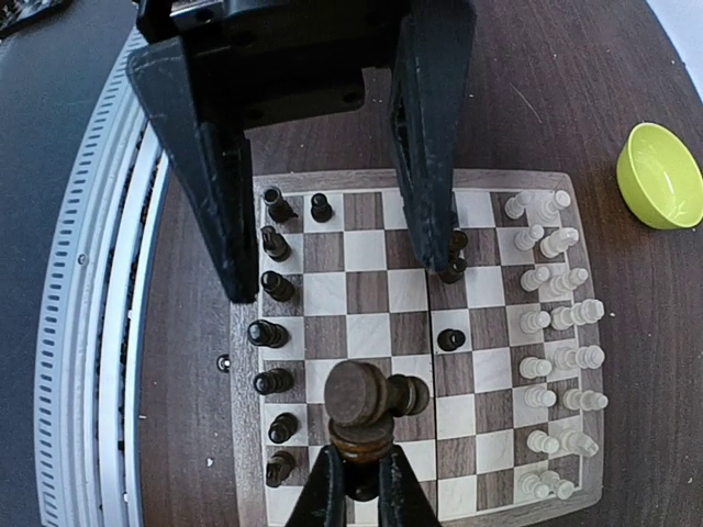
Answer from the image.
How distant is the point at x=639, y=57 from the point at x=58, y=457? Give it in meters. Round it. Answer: The estimated distance from the point at x=639, y=57 to the point at x=58, y=457 is 0.85 m.
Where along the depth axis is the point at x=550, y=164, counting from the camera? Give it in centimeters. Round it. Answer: From the viewpoint of this photo, the point at x=550, y=164 is 32 cm away.
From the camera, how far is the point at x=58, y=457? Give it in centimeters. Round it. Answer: The range from the camera to the point at x=58, y=457 is 24 cm.
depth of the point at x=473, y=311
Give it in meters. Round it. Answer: The z-distance from the camera to the point at x=473, y=311 is 0.26 m.
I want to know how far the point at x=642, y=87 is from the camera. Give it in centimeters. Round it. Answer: The point at x=642, y=87 sits 36 cm from the camera.
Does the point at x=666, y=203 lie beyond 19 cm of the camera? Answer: yes
